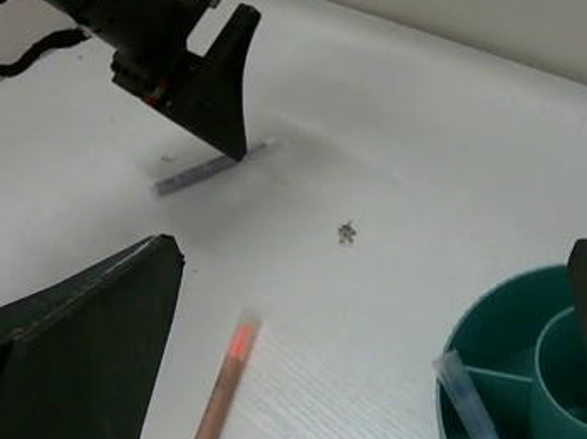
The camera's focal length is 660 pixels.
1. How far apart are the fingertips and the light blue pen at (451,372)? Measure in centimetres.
17.3 cm
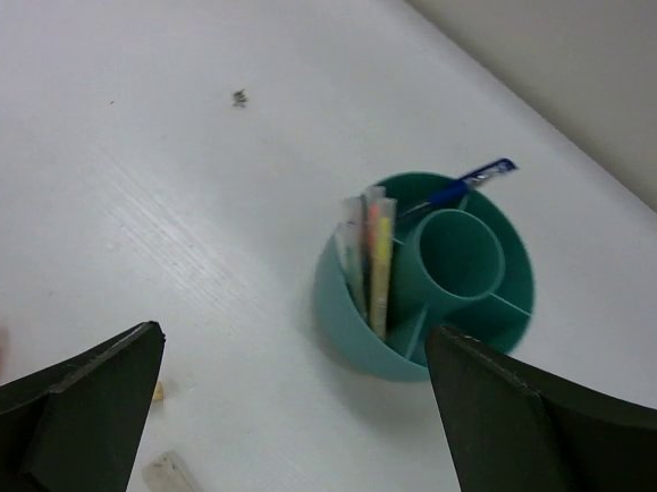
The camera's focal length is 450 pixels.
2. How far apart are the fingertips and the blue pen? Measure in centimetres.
23.1 cm
